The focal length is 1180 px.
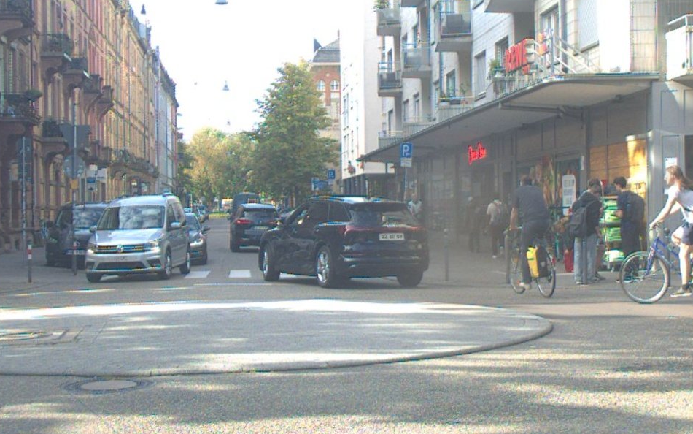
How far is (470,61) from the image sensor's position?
39.9 m

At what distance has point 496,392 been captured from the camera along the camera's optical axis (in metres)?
9.01

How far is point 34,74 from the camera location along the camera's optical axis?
5023cm

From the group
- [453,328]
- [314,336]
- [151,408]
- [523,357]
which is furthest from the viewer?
[453,328]

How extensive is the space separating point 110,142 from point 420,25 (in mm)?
36166

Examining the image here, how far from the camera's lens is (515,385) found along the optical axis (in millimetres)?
9224

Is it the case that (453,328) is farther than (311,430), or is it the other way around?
(453,328)

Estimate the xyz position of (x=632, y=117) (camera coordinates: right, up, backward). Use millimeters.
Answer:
(5833, 1933, -24094)

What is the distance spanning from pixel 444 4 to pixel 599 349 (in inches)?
1272

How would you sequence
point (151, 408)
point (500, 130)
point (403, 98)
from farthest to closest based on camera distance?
point (403, 98) > point (500, 130) > point (151, 408)

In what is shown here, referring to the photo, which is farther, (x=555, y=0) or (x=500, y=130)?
(x=500, y=130)

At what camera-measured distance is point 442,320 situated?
531 inches

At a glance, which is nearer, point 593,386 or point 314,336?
point 593,386

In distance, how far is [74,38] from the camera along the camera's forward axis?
203 feet

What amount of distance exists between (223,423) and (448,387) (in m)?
1.95

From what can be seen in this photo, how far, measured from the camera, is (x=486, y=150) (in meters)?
37.5

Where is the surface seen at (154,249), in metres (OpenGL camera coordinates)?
(-4.10, -0.66, -25.07)

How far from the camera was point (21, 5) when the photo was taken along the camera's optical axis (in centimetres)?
4259

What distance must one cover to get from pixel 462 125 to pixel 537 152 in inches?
140

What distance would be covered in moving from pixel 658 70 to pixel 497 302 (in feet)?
26.6

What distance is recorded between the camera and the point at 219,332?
1245 cm

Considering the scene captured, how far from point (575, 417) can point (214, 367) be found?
340 cm

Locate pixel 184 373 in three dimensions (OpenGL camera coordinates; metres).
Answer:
(-1.38, -1.27, -10.07)
